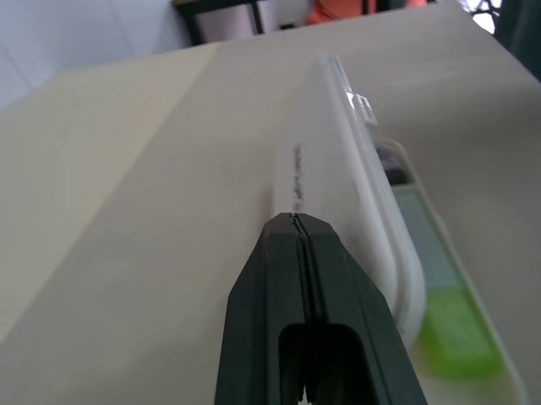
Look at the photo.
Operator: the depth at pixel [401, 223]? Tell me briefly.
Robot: 99 mm, roughly.
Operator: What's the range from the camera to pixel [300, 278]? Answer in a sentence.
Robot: I'd estimate 66 mm.
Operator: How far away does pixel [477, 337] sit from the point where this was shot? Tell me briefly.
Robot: 136 mm, roughly.
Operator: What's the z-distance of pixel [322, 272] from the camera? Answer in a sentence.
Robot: That's 66 mm.
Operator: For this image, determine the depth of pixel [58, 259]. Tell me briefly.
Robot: Roughly 258 mm from the viewpoint.
